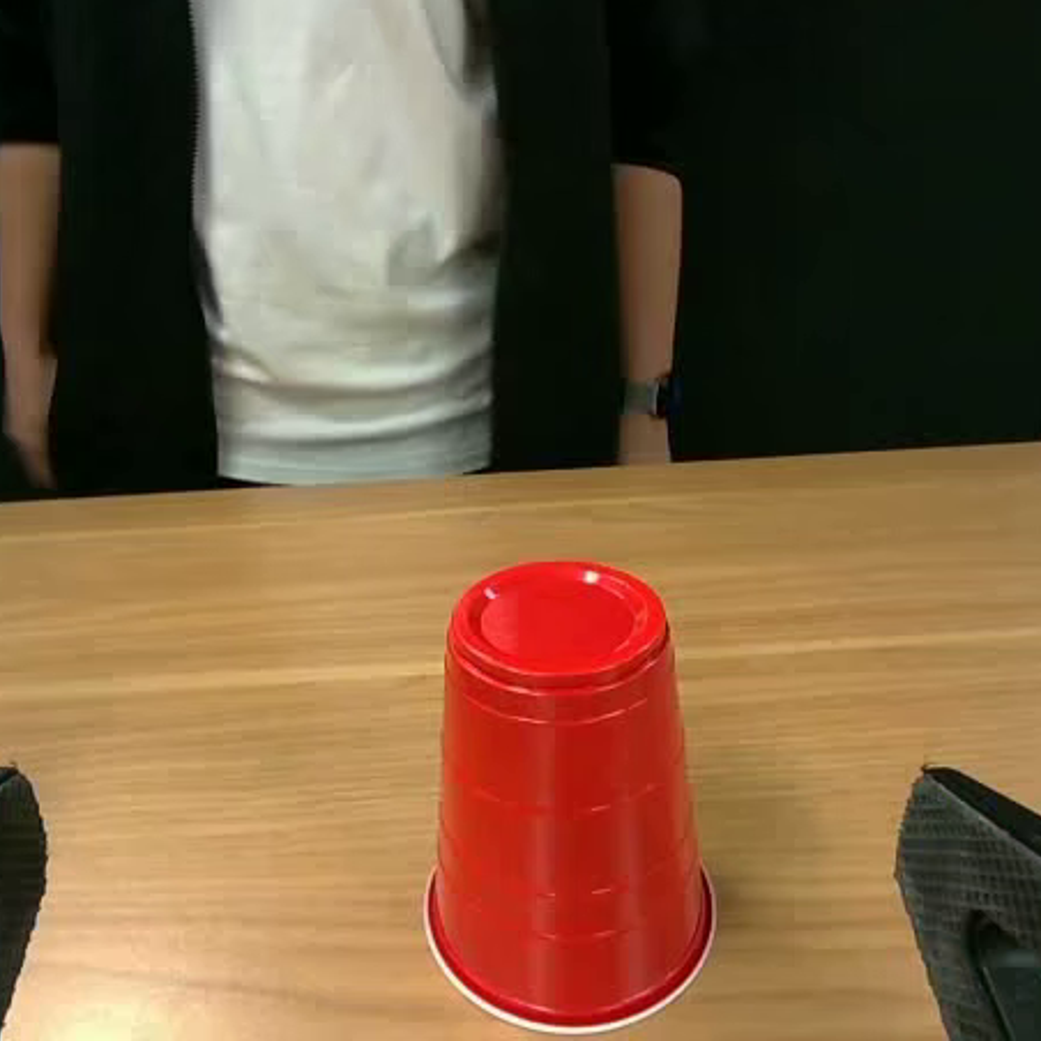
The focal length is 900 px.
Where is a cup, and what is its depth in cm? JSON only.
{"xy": [570, 913], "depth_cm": 24.2}
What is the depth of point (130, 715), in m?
0.41
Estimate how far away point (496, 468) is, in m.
0.70
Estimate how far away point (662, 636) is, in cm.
23.5
